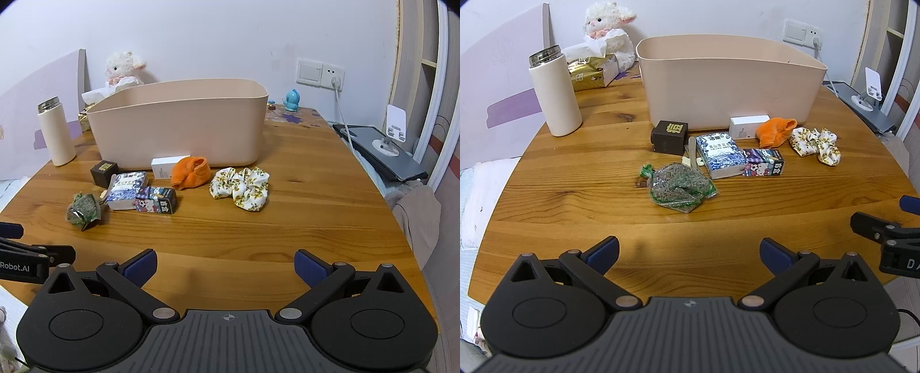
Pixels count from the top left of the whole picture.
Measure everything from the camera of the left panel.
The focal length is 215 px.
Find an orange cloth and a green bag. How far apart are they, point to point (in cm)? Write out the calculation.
Orange cloth: pixel (190, 172), depth ~ 27.9 cm
Green bag: pixel (82, 211), depth ~ 22.1 cm
Difference in the image plane ~ 14.0 cm
Depth difference = 27.9 - 22.1 = 5.8 cm
Distance = sqrt(difference in the image plane**2 + depth difference**2) = sqrt(14.0**2 + 5.8**2) = 15.2 cm
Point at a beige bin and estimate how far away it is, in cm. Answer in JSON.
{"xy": [181, 126], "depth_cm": 26.8}
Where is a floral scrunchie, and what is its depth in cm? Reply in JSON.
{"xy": [241, 187], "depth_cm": 26.1}
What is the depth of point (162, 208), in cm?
25.1
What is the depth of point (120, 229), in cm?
23.4
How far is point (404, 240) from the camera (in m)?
0.213
